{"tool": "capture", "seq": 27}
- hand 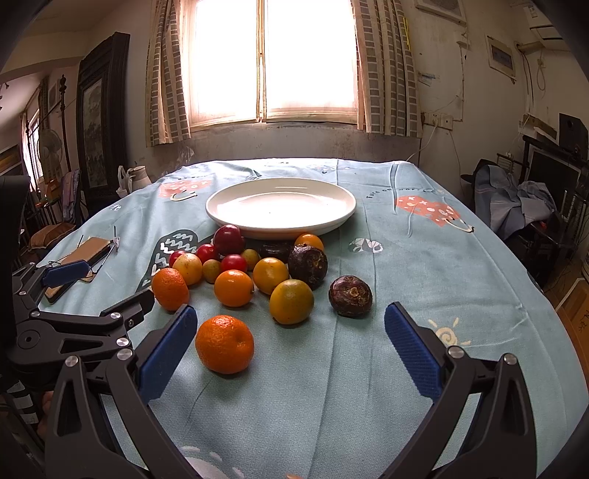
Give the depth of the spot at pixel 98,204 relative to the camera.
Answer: 53.2 inches
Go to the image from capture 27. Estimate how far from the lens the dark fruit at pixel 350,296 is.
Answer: 7.9 inches
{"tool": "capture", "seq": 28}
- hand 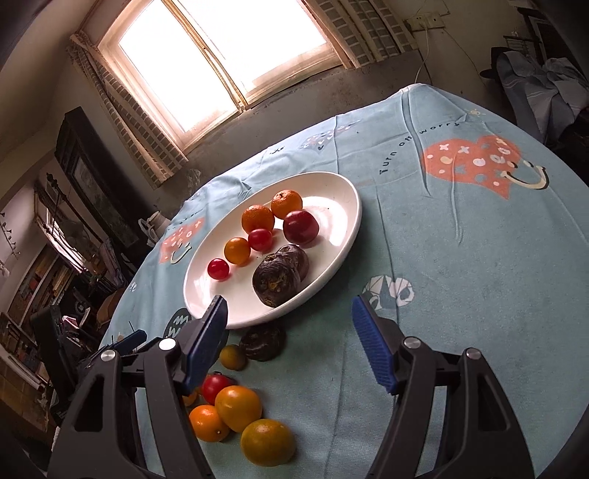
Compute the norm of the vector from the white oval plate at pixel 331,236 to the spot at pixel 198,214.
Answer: 17.0 inches
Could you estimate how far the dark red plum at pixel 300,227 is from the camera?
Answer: 9.7 inches
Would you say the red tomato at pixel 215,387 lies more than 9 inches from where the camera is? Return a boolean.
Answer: false
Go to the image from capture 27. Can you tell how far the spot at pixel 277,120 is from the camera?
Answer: 45.0 inches
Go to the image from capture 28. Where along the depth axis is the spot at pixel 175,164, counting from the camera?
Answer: 45.3 inches
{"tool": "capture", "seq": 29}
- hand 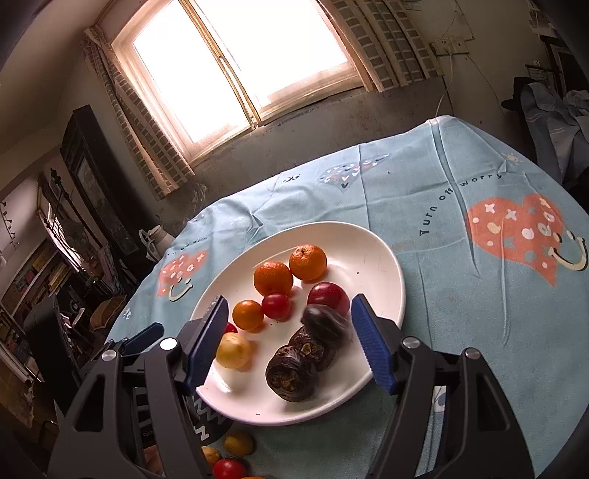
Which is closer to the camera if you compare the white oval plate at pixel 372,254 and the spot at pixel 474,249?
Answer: the spot at pixel 474,249
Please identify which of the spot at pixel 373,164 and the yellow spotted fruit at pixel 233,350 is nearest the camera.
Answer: the yellow spotted fruit at pixel 233,350
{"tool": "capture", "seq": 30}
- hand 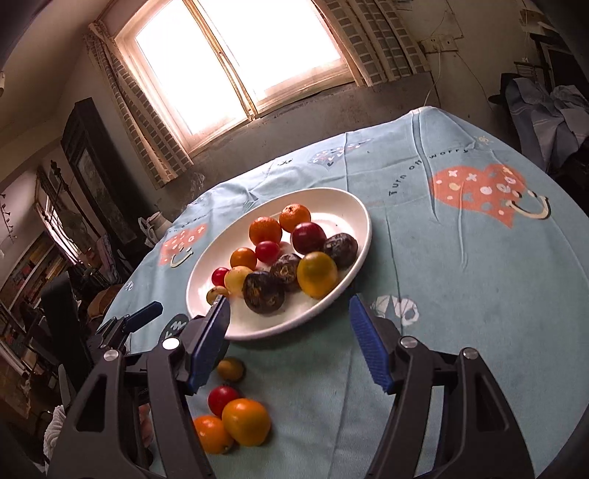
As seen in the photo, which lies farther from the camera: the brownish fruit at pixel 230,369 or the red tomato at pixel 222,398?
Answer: the brownish fruit
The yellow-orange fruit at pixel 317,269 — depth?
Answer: 8.0 inches
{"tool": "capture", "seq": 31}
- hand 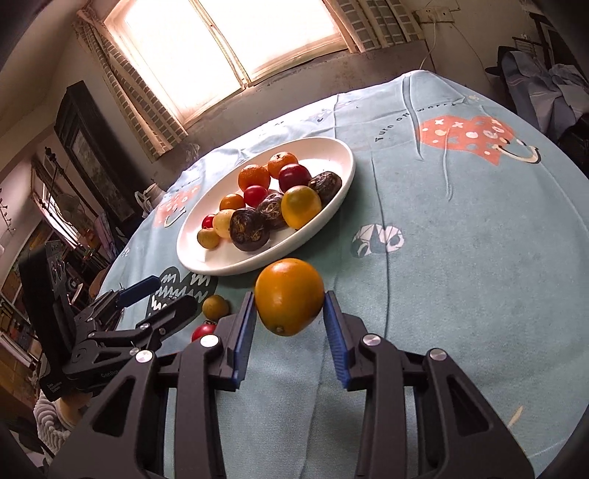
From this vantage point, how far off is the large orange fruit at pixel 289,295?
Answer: 4.1 inches
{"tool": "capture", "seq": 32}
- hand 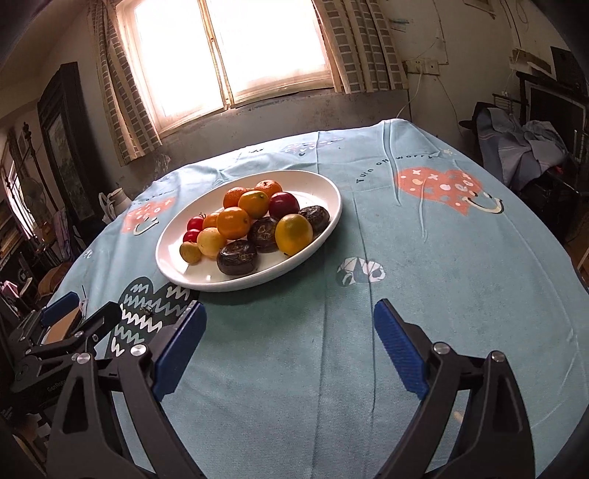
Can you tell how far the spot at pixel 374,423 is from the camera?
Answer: 3.9 inches
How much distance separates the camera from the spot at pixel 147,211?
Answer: 18.0 inches
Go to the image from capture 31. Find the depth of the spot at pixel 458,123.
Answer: 8.1 inches
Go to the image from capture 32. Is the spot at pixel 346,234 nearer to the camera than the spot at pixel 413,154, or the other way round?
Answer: the spot at pixel 346,234
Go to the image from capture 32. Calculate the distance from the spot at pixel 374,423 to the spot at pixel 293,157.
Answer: 18.8 inches
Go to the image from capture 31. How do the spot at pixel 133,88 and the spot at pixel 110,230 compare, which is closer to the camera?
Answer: the spot at pixel 133,88
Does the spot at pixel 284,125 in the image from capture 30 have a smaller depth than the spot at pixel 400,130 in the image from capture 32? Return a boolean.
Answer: false
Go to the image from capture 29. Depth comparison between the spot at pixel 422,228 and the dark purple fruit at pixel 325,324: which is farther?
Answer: the spot at pixel 422,228
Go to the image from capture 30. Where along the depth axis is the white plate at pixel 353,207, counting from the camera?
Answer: 10.9 inches
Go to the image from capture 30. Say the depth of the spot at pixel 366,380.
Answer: 5.4 inches
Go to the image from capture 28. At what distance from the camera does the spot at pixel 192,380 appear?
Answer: 2.5 inches
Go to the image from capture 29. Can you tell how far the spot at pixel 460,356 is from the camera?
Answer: 2.4 inches
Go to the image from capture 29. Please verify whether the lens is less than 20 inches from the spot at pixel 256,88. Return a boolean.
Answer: false
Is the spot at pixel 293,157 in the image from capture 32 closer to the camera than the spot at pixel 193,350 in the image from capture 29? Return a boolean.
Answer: false
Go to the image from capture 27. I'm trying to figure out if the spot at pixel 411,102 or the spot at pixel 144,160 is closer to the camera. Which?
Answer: the spot at pixel 411,102
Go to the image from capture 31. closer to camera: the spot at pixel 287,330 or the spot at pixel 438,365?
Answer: the spot at pixel 438,365
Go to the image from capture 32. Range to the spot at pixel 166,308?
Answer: 8.9 inches
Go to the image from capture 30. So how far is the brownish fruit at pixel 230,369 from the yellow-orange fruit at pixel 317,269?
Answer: 4.9 inches
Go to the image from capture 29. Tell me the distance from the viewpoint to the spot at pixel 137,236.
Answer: 53.8 inches
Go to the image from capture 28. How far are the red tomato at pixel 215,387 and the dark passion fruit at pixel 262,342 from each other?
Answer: 2.5 inches
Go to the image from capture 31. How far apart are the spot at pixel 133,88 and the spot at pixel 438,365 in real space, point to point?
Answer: 60.8 inches
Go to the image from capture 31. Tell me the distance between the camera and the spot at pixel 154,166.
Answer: 54.2 inches
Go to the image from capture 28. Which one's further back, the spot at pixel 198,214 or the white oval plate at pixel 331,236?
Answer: the spot at pixel 198,214
